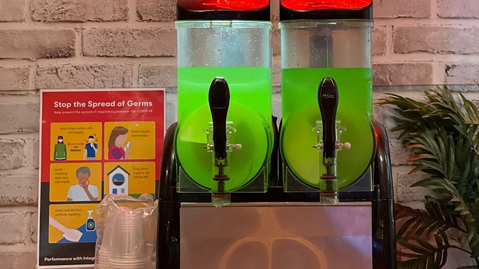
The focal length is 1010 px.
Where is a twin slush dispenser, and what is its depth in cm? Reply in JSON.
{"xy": [282, 200], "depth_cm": 191.5}
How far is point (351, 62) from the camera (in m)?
1.925
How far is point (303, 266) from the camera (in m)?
1.915
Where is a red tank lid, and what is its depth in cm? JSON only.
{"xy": [224, 3], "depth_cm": 188.1}
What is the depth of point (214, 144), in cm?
178.2
